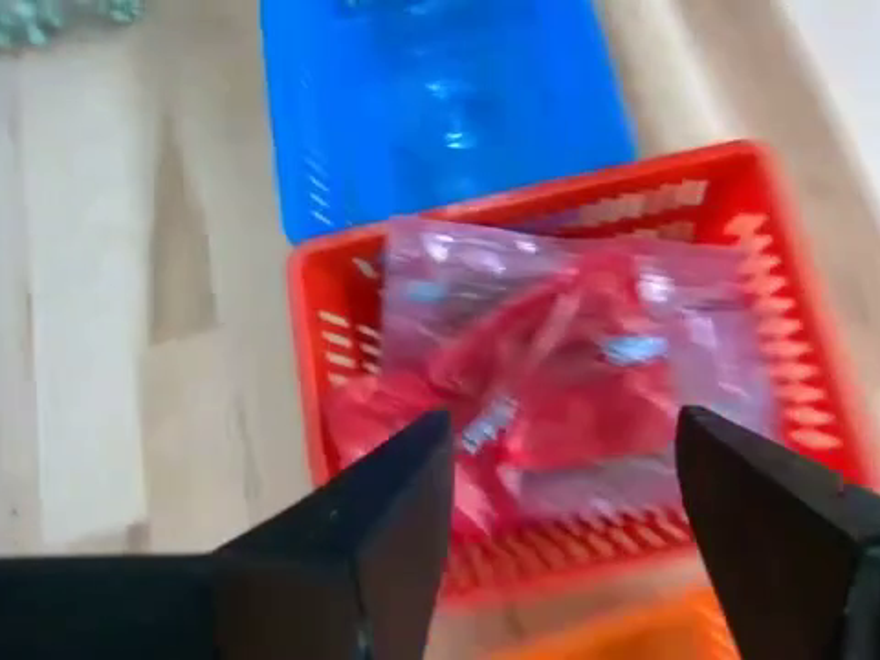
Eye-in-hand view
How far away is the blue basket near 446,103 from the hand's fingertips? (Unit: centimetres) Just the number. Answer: 19.9
